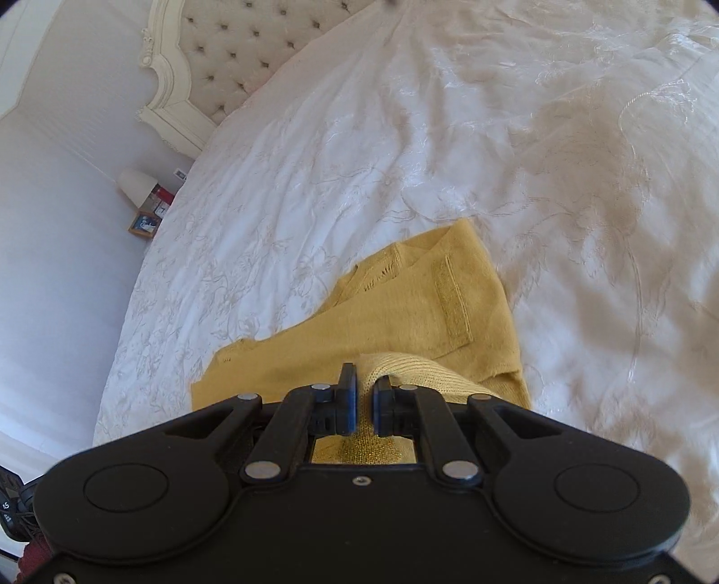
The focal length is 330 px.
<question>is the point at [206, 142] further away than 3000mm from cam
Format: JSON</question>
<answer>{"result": false}</answer>
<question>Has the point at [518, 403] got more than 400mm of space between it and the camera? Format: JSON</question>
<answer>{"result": false}</answer>
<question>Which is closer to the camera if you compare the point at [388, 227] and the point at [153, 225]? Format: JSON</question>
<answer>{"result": "point at [388, 227]"}</answer>
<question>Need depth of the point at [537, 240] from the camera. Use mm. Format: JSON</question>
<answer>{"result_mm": 246}</answer>
